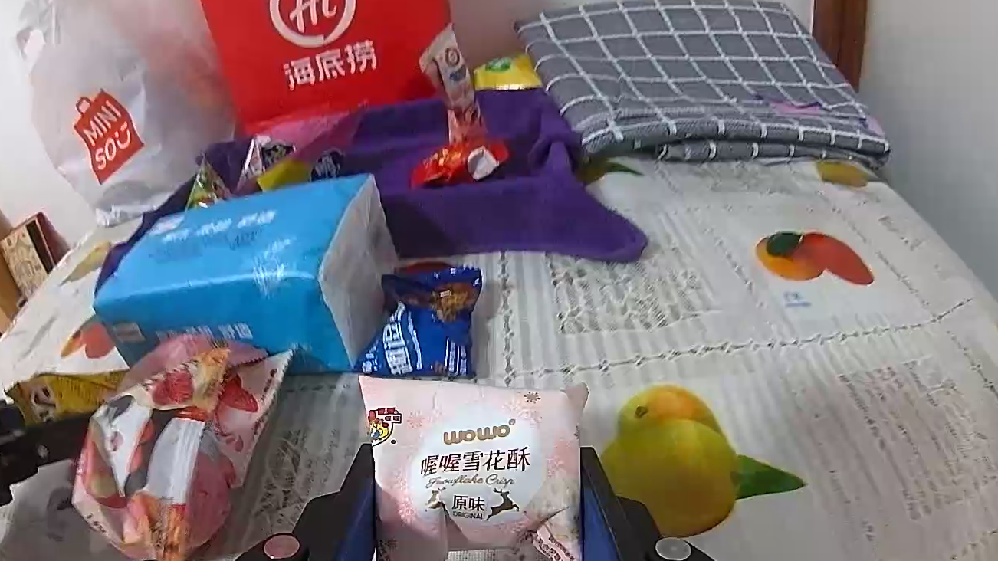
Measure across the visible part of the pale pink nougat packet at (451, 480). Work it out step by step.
Real size: about 4.4 cm
Opposite edges: (375, 477), (579, 485)
Size in the image = sqrt((579 - 375)^2 + (485 - 477)^2) = 204 px
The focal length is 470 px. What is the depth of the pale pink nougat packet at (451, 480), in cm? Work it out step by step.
Depth = focal length * real size / size in the image = 470 * 4.4 / 204 = 10.1 cm
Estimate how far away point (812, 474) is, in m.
0.135
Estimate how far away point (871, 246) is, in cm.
21.9
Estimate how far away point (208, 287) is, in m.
0.181
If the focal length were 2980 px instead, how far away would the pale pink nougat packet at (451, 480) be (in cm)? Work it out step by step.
Depth = focal length * real size / size in the image = 2980 * 4.4 / 204 = 64.3 cm
